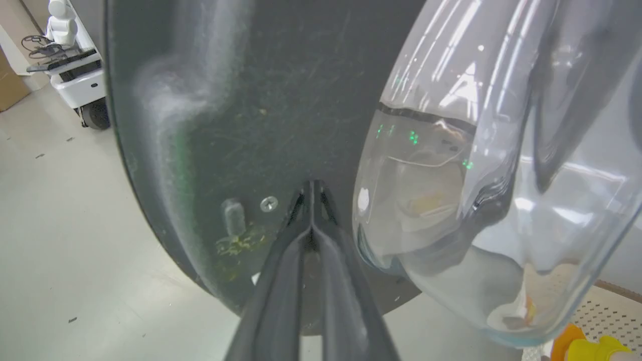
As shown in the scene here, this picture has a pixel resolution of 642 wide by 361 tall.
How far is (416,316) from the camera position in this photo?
1.716ft

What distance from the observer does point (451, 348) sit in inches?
18.36

